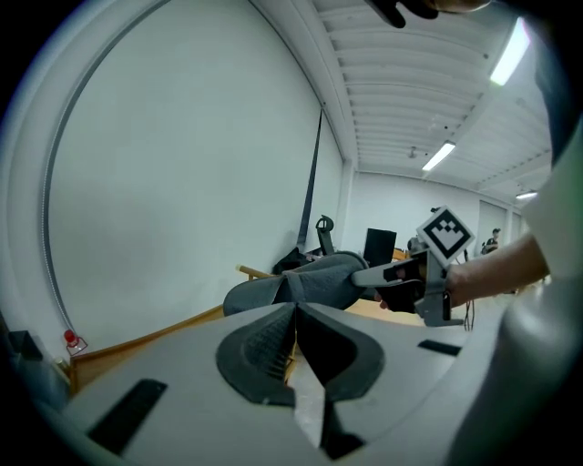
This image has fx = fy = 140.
> Range to the surface at (409,216) (meters)? No need to be exact.
About 3.1 meters.
> How far is the surface at (394,204) to the surface at (409,216) (meters)? No need to be exact.
Approximately 0.5 meters.
> Could you work out the distance between the surface at (382,148) and the surface at (222,332) (meters)? No need to be exact.
They're about 3.9 meters apart.
> how far is it the surface at (391,193) to the surface at (181,142)
Report lengths in meters. No need to be exact.
approx 4.4 meters
> Say which is more distant from the camera: the surface at (382,148) or the surface at (300,152).
Farther: the surface at (382,148)
> Please determine whether the surface at (394,204) is closer to the camera than the surface at (222,332). Return a boolean.
false
> At what distance from the camera does the surface at (391,193) appear (meters)? No need to be exact.
About 3.3 meters from the camera.
> Check: the surface at (181,142) nearer than 0.76 meters to camera? Return a boolean.
true
